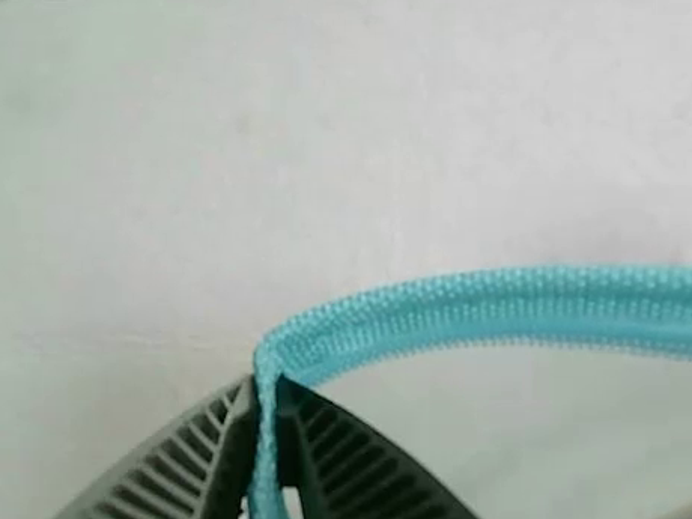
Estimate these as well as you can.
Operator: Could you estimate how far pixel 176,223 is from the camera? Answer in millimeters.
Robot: Around 364 millimeters.
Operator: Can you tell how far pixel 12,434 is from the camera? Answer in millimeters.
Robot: The depth is 340 millimeters.
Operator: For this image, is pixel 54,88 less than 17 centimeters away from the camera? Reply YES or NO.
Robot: NO
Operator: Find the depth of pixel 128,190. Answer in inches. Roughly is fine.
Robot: Somewhere near 15 inches.
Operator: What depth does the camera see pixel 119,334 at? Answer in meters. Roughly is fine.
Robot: Roughly 0.35 meters from the viewpoint.
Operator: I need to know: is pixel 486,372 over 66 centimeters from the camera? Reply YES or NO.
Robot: NO
